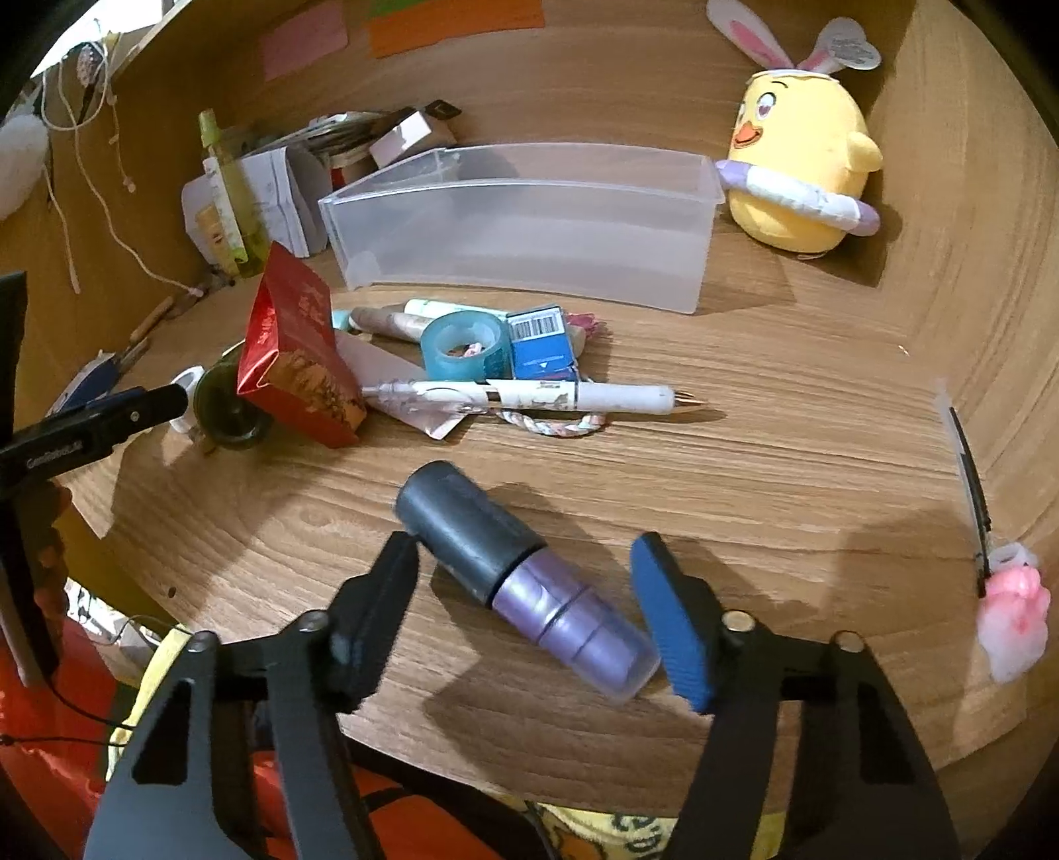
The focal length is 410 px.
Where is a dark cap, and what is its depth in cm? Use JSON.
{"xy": [443, 509], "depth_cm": 11.2}
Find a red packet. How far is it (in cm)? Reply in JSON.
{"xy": [292, 371], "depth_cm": 13.5}
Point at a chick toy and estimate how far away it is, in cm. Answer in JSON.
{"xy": [799, 163], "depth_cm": 19.4}
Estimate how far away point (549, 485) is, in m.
0.148
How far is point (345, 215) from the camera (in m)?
0.232
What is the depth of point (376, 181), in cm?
26.5
